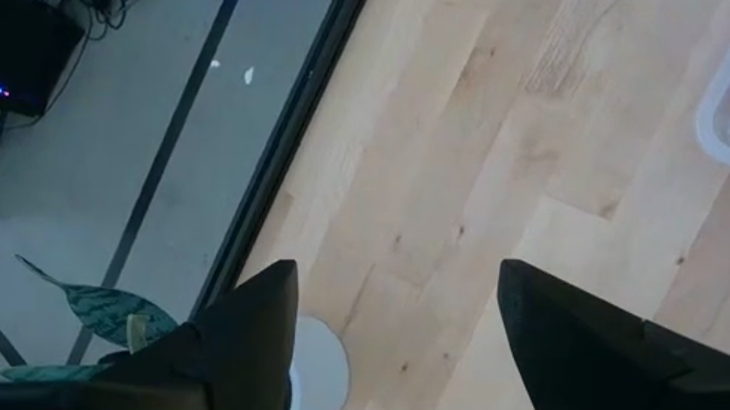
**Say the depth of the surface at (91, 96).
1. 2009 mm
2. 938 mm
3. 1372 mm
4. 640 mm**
1

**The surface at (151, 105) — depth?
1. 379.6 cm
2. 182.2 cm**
2

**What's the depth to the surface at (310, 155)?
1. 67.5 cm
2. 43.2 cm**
2

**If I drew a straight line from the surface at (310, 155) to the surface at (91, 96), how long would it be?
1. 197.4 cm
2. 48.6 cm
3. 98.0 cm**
1

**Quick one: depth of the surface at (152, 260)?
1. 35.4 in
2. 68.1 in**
2

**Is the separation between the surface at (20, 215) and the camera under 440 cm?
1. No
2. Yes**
2

